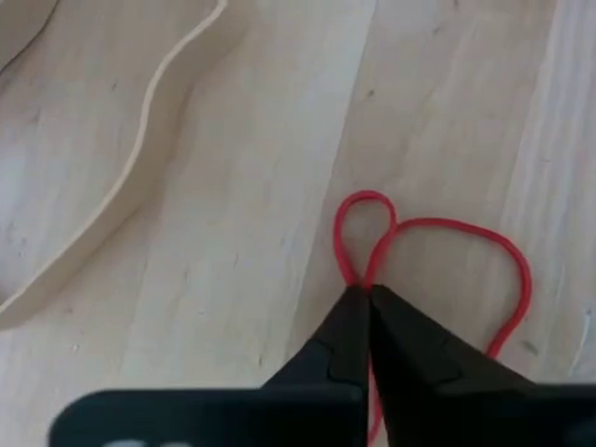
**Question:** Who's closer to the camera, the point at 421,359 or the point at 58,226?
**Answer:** The point at 421,359

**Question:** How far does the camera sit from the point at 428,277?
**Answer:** Roughly 10.4 cm

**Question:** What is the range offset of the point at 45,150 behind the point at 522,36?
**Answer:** Roughly 2.4 cm

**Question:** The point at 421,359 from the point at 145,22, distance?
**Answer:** Roughly 11.7 cm

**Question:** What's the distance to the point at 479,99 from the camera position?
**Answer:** Roughly 10.3 cm

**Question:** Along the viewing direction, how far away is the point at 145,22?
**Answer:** Roughly 12.0 cm

